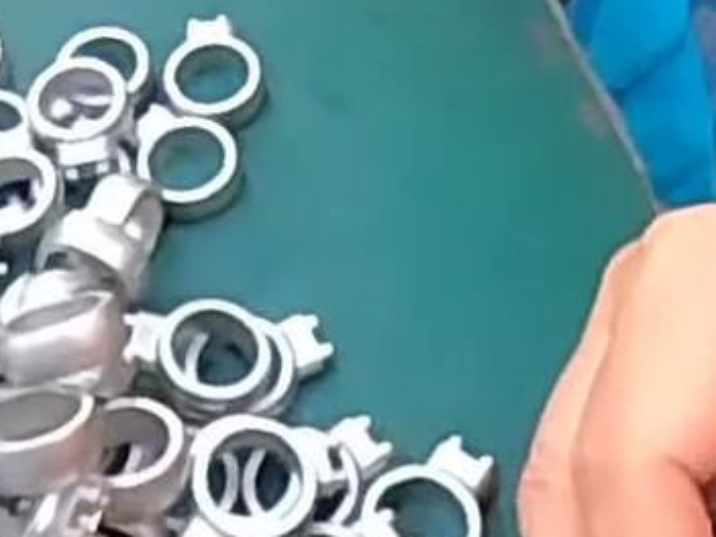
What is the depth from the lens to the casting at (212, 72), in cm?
40.0
